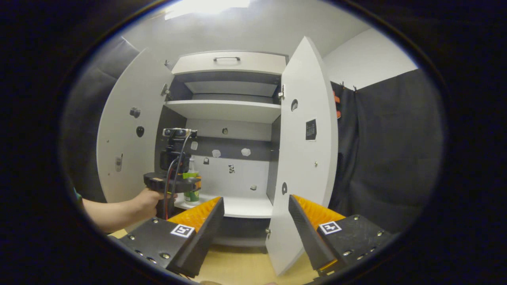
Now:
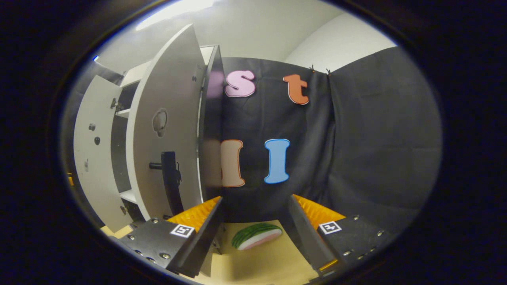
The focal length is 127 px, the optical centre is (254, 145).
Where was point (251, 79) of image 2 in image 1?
hidden
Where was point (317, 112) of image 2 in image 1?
[346, 126]
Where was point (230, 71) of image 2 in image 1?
hidden
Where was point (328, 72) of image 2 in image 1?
[354, 89]
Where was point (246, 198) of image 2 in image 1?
hidden
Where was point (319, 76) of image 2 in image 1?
[348, 93]
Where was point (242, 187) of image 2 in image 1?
hidden
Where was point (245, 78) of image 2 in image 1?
hidden
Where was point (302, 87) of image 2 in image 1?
[336, 102]
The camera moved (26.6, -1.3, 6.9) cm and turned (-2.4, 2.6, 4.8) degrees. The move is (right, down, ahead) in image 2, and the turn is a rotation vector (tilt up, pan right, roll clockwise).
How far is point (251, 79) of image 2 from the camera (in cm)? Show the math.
Same point in image 1: hidden, so can't triangulate
Estimated depth ≈ 74.8 cm
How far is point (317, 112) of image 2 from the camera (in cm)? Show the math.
Same point in image 1: (346, 126)
Lens distortion: too large to triangulate
Estimated depth ≈ 83.0 cm
